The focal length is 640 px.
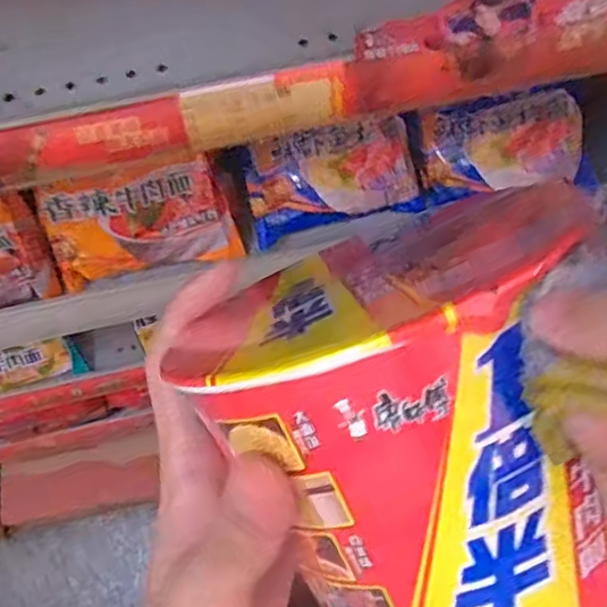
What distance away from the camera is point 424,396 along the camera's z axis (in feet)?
0.498

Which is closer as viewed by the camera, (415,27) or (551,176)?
(415,27)

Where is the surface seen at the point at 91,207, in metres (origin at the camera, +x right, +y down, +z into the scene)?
(-0.170, -0.077, 0.508)

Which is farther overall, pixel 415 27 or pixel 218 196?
pixel 218 196

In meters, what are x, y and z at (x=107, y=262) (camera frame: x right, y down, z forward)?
(-0.166, -0.035, 0.539)

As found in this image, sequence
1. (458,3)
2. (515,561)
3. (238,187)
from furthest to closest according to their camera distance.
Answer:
1. (238,187)
2. (458,3)
3. (515,561)

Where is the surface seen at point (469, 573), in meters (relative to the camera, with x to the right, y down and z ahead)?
(0.043, 0.071, 0.170)

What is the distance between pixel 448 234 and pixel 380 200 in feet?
1.099

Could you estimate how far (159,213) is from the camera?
0.530 meters

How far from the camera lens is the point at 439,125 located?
55.0 cm

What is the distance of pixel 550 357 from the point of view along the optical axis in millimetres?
145

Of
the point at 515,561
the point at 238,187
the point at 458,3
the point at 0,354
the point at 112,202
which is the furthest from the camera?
the point at 0,354

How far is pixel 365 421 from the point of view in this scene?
6.12 inches

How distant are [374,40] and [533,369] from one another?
236mm

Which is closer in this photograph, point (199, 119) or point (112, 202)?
point (199, 119)

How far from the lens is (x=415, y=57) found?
13.29 inches

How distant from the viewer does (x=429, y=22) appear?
0.326m

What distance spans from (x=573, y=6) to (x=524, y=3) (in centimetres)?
3.1

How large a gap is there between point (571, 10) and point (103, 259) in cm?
39.0

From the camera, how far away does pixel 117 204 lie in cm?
51.2

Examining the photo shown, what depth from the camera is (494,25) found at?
1.080ft

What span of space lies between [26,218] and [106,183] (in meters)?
0.070

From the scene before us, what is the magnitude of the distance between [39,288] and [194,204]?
0.490 ft
